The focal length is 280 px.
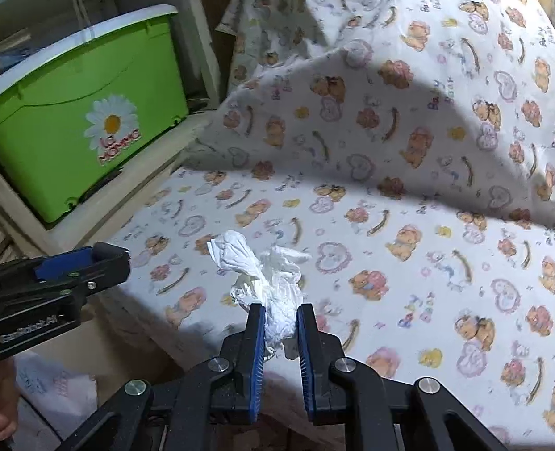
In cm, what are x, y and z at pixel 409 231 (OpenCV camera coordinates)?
(13.0, 0.4, 24.9)

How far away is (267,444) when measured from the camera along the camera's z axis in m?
0.435

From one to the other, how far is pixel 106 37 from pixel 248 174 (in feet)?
1.187

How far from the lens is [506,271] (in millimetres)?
188

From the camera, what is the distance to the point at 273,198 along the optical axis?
0.326 m

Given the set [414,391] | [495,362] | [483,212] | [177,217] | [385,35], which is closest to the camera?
[414,391]

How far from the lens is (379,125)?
25.7 centimetres

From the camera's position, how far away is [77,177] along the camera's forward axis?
15.03 inches

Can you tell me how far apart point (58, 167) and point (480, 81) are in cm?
58.5

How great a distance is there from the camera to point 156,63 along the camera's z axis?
0.442 m

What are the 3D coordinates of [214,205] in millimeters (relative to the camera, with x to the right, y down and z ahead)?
(-79, -26, 340)

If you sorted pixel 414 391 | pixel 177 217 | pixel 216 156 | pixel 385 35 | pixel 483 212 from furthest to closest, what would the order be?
1. pixel 216 156
2. pixel 177 217
3. pixel 483 212
4. pixel 385 35
5. pixel 414 391

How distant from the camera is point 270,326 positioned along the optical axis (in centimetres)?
11.7

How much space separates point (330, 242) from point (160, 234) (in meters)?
0.203

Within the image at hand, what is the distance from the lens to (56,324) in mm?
98

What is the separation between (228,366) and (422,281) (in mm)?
192

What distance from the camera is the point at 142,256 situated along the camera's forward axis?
29.5 cm

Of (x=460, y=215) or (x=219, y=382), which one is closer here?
(x=219, y=382)

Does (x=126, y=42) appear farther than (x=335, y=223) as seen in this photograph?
Yes

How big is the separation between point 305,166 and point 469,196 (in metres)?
0.202

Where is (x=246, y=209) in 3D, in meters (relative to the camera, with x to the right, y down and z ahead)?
(-0.037, -0.019, 0.321)

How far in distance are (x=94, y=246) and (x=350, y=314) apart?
22.2 centimetres

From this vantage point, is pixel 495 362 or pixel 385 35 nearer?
pixel 495 362
